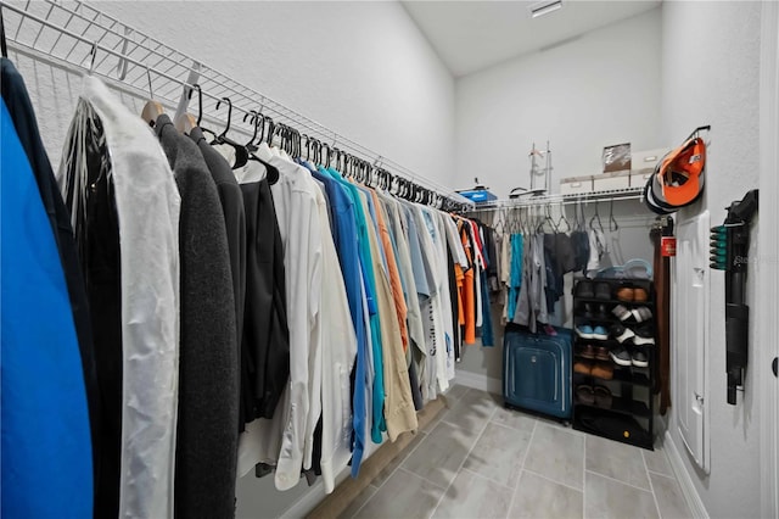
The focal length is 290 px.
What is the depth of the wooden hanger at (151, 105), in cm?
71.0
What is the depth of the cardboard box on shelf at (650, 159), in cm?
195.6
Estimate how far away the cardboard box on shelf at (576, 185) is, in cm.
215.2
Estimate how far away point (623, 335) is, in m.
1.980
